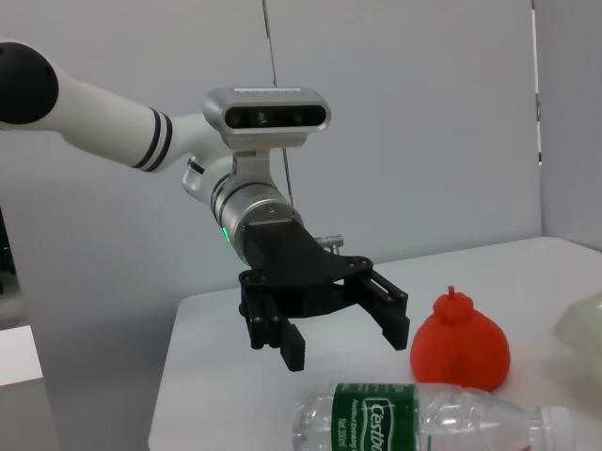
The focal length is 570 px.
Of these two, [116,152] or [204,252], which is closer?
[116,152]

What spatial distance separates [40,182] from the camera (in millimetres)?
759

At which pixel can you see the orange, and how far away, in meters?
(462, 343), 0.469 meters

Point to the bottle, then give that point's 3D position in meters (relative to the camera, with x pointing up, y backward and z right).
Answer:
(433, 418), at (-0.119, -0.355, 0.078)

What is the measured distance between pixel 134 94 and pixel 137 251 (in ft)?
0.715

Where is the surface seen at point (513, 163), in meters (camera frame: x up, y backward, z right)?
(0.101, -0.904, 0.324)

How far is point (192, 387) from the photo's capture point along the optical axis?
0.554 m

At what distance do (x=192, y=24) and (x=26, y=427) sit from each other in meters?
0.651

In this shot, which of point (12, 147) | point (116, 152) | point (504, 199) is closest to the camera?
point (116, 152)

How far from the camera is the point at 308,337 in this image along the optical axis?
2.092 ft

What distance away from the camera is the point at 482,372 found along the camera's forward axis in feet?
1.529

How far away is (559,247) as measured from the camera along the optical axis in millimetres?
861

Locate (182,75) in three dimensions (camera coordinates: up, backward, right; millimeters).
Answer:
(203, -766, -168)

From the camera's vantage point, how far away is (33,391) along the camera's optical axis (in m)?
0.870

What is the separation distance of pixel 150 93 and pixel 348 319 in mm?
396

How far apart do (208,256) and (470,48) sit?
49.6cm

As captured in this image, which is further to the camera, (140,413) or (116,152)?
(140,413)

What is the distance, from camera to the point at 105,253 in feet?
2.631

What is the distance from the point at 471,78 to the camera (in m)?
0.860
